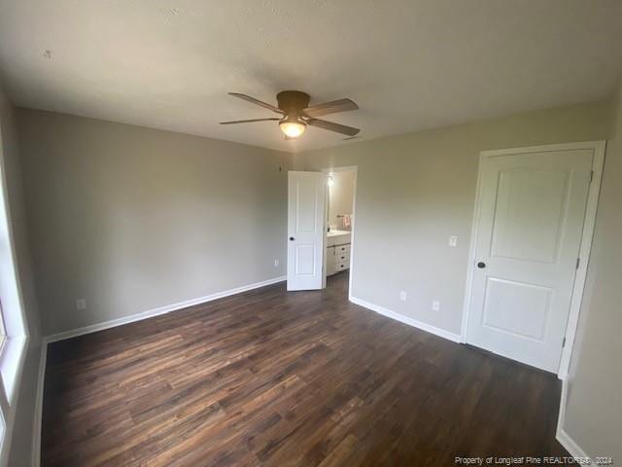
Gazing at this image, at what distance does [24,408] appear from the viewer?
1.47 m

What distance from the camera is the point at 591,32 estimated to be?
122 centimetres

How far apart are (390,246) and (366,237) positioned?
0.38 m

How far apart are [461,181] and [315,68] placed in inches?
78.4

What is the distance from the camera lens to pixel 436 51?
1.42 meters

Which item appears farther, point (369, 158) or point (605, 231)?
point (369, 158)

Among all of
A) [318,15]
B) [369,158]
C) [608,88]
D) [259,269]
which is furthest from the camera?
[259,269]

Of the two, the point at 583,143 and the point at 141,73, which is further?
the point at 583,143

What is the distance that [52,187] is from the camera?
8.48 ft

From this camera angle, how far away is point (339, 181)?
615cm

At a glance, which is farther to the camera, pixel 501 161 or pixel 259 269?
pixel 259 269

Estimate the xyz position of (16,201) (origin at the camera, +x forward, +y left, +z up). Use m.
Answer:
(2.06, 2.40, 0.26)

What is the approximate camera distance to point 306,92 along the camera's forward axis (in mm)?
1972

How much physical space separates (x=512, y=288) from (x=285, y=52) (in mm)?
2875

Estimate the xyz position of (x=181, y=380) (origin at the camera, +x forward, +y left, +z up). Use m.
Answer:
(2.20, 1.13, -1.28)

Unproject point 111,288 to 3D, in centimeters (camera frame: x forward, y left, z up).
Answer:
(300, 237, -65)

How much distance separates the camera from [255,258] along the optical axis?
14.4 feet

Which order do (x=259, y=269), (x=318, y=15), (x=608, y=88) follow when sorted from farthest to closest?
1. (x=259, y=269)
2. (x=608, y=88)
3. (x=318, y=15)

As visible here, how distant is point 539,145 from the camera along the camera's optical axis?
7.39 ft

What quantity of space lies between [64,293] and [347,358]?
3.09 m

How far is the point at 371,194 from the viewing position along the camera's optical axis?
3531 millimetres

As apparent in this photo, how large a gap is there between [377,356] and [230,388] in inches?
56.5

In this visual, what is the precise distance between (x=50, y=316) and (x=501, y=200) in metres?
4.78
